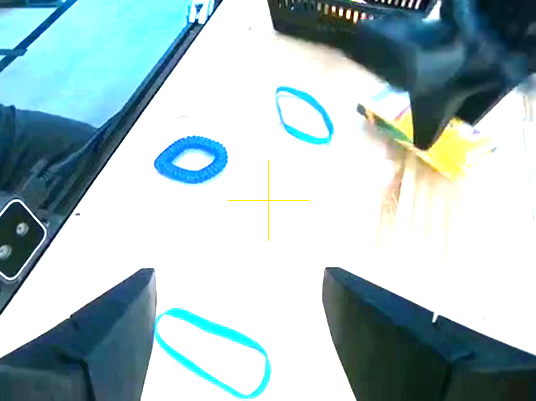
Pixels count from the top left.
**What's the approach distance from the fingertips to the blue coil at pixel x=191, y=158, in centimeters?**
about 21.9 cm

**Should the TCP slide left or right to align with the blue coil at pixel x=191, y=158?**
left

